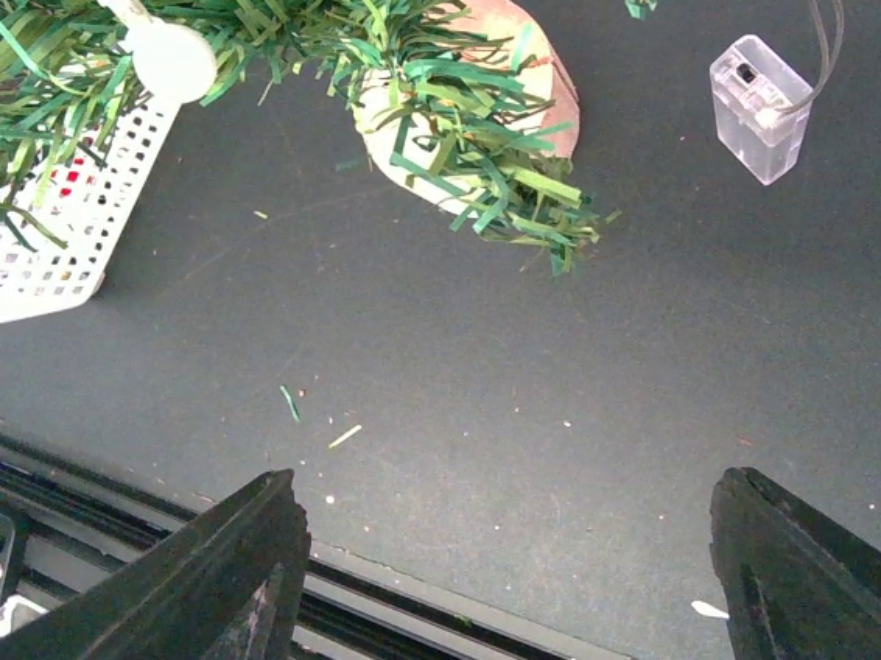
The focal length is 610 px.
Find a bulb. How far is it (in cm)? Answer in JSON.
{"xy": [171, 53], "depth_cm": 12.0}
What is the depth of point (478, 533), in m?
0.29
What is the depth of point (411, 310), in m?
0.32
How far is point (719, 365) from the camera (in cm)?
26.3
